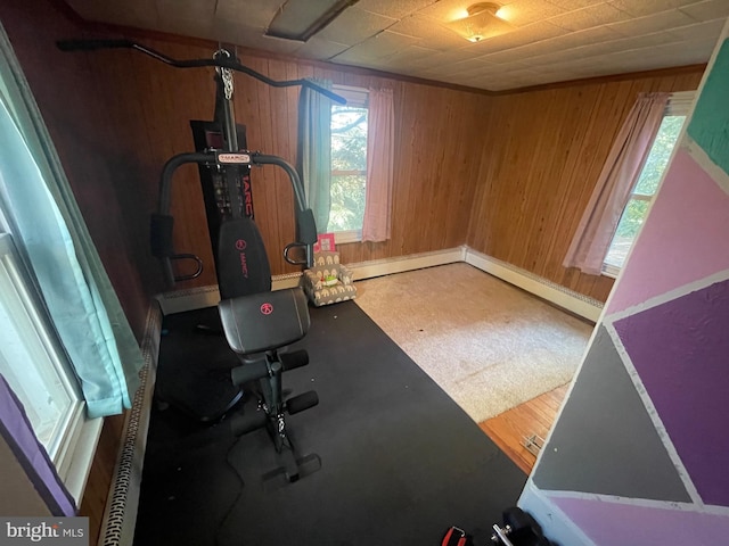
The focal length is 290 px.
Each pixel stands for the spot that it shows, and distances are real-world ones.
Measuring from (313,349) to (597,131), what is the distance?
3045 millimetres

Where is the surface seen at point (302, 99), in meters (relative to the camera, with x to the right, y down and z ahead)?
(-0.52, -1.45, 2.44)

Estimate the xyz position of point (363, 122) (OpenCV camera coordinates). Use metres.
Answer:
(-0.01, -1.47, 2.85)

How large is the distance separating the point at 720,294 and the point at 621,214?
7.94 ft

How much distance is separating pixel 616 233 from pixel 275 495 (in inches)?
127

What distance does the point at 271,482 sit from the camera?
4.41ft

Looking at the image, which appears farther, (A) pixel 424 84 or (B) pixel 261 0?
(A) pixel 424 84

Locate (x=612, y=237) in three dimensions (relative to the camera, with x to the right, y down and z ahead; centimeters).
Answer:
(217, -31, 257)

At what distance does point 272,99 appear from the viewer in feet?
7.84

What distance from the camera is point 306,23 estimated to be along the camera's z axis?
5.68ft

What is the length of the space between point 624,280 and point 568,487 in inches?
30.2

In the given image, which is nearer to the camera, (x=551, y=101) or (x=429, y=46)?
(x=429, y=46)

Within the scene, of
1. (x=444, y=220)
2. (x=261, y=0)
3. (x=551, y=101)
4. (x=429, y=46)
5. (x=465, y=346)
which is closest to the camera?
(x=261, y=0)

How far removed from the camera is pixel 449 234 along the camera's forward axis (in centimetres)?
385

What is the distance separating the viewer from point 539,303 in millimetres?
3062

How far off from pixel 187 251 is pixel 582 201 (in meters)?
3.61

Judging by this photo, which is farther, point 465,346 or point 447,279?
point 447,279

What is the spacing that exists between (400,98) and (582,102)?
5.36ft

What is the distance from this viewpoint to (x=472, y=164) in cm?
359

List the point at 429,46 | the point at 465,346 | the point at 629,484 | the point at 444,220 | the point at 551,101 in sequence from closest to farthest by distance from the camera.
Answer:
the point at 629,484 → the point at 429,46 → the point at 465,346 → the point at 551,101 → the point at 444,220

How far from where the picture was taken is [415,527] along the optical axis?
121 cm

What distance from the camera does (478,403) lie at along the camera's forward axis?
71.6 inches

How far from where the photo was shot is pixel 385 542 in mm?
1158
